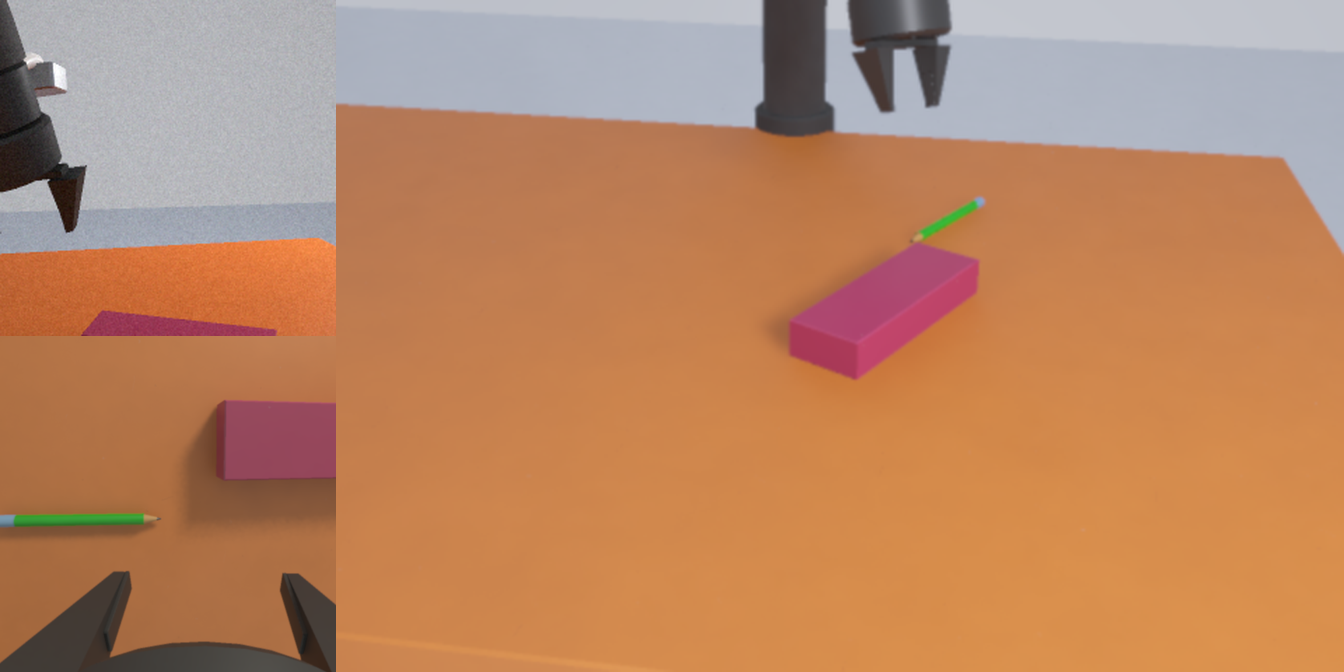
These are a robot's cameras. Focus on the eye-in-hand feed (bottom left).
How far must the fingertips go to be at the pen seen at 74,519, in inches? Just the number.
5.6

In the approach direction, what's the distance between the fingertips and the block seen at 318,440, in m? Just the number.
0.123

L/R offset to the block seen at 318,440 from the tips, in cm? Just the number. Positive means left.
-8.5

